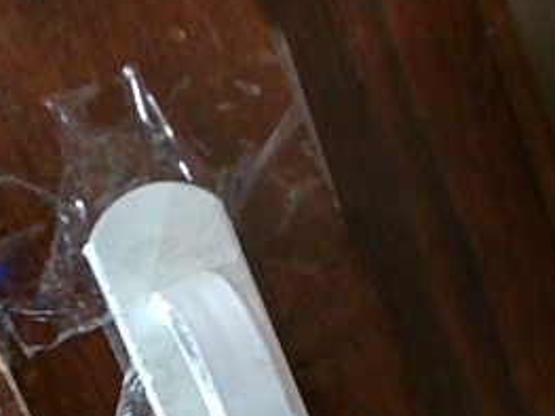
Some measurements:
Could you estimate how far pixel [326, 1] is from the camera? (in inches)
10.6
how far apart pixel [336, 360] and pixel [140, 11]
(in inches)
4.4
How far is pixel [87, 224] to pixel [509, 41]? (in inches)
6.7
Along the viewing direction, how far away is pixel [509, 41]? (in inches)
11.4
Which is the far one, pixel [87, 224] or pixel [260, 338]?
pixel [87, 224]
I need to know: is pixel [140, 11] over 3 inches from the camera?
yes
